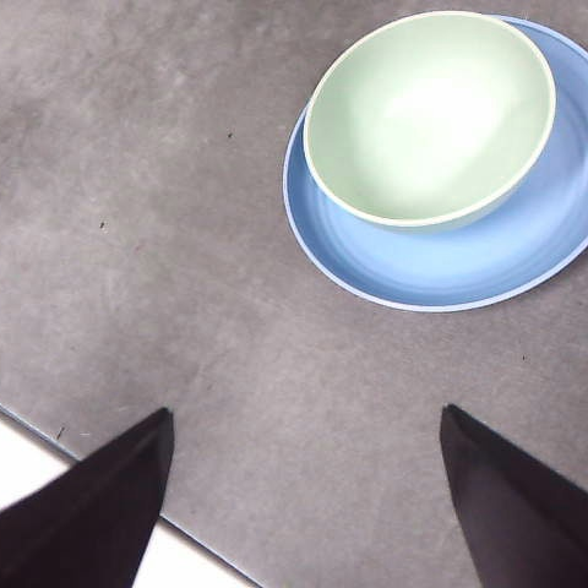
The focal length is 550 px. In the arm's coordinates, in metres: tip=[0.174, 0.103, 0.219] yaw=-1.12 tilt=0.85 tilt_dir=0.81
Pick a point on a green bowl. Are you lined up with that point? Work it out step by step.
Green bowl: at (430, 119)
Going straight down, the gripper lands at: (441, 489)
Gap right in the image ≈ 0.015 m
Gap up in the image ≈ 0.234 m
Image right, in the arm's axes = (cos(yaw), sin(yaw)) = (cos(-1.12), sin(-1.12)) = (0.436, -0.900)
Image up, in the arm's axes = (-sin(yaw), cos(yaw)) = (0.900, 0.436)
Move = gap right · image right + gap up · image up = 0.015 · (0.436, -0.900) + 0.234 · (0.900, 0.436) = (0.217, 0.089) m
Goal = tip + move = (0.174, 0.103) + (0.217, 0.089) = (0.391, 0.192) m
Length of the move = √(0.217² + 0.089²) = 0.235 m
Lined up (within 0.02 m)? 0.235 ≥ 0.02, so no
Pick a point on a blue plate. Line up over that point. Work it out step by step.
Blue plate: at (473, 266)
Going straight down, the gripper lands at: (441, 489)
Gap right in the image ≈ 0.032 m
Gap up in the image ≈ 0.123 m
Image right, in the arm's axes = (cos(yaw), sin(yaw)) = (cos(-1.12), sin(-1.12)) = (0.436, -0.900)
Image up, in the arm's axes = (-sin(yaw), cos(yaw)) = (0.900, 0.436)
Move = gap right · image right + gap up · image up = 0.032 · (0.436, -0.900) + 0.123 · (0.900, 0.436) = (0.125, 0.025) m
Goal = tip + move = (0.174, 0.103) + (0.125, 0.025) = (0.299, 0.128) m
Length of the move = √(0.125² + 0.025²) = 0.127 m
Lined up already (within 0.02 m)? 0.127 ≥ 0.02, so no
